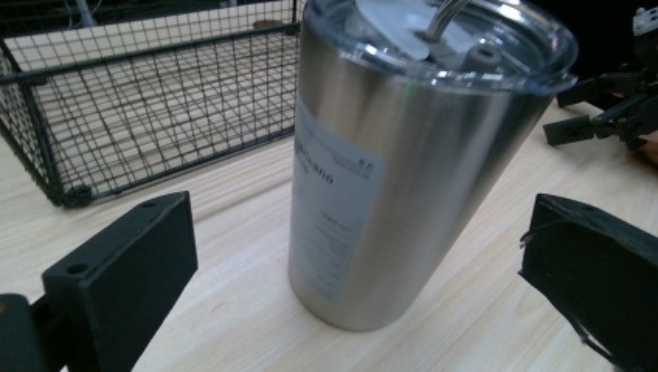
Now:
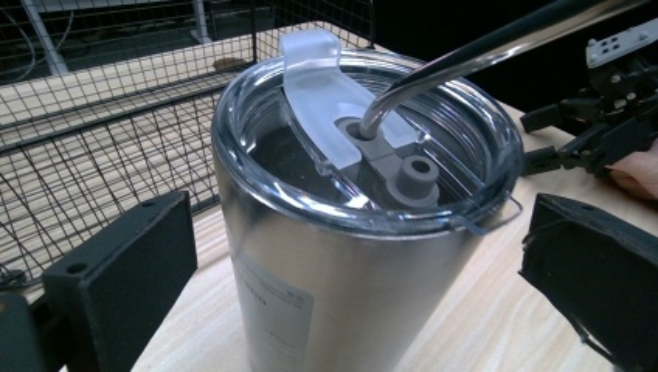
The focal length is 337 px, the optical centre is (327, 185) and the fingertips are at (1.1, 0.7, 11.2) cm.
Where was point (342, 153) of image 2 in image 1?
[412, 47]
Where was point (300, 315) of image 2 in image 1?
[365, 187]
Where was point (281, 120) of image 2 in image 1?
[352, 28]
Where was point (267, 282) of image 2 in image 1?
[340, 154]
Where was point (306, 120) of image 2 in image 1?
[379, 22]
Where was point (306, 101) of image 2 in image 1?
[377, 9]
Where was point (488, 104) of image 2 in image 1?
[541, 21]
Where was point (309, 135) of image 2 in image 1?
[382, 32]
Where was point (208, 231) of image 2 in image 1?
[248, 170]
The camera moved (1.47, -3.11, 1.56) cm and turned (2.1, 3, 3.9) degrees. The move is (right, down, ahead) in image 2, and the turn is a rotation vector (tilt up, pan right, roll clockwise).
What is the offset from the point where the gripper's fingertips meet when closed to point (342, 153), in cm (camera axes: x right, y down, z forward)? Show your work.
Same point in image 1: (412, 47)
Lens distortion: small
With the camera's turn undone = (412, 47) rotated by (-2.1, -3, -3.9) degrees = (384, 58)
Shift in y = 58 - 153 = -95 px
Pixels from centre = 58 - 185 = -127 px
Depth = (focal length · move down - pixels from centre · move ahead) / shift = (337 · (-3.11) - (-127) · 1.56) / (-95) = (-1048.07 - (-198.12)) / (-95) = -849.95 / (-95) = 8.9 cm
Right of the camera = (x - centre x) · depth / focal length = (342 - 327) · 8.9 / 337 = 0.4 cm
Down from the camera = (y - centre y) · depth / focal length = (153 - 185) · 8.9 / 337 = -0.8 cm
From the fingertips = (right, down, depth) - fingertips = (0.4, -0.8, 8.9) - (1.1, 0.7, 11.2) = (-0.7, -1.5, -2.3) cm
Is that point where the fingertips would close? no
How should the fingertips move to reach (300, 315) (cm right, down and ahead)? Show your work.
Same point in image 1: (365, 187)
Lens distortion: small
With the camera's turn undone = (365, 187) rotated by (-2.1, -3, -3.9) degrees = (348, 197)
Shift in y = 197 - 315 = -118 px
Pixels from centre = 197 - 185 = 12 px
Depth = (focal length · move down - pixels from centre · move ahead) / shift = (337 · (-3.11) - 12 · 1.56) / (-118) = (-1048.07 - 18.72) / (-118) = -1066.79 / (-118) = 9.0 cm
Right of the camera = (x - centre x) · depth / focal length = (300 - 327) · 9.0 / 337 = -0.7 cm
Down from the camera = (y - centre y) · depth / focal length = (315 - 185) · 9.0 / 337 = 3.5 cm
From the fingertips = (right, down, depth) - fingertips = (-0.7, 3.5, 9.0) - (1.1, 0.7, 11.2) = (-1.8, 2.8, -2.2) cm
Is that point where the fingertips would close? no
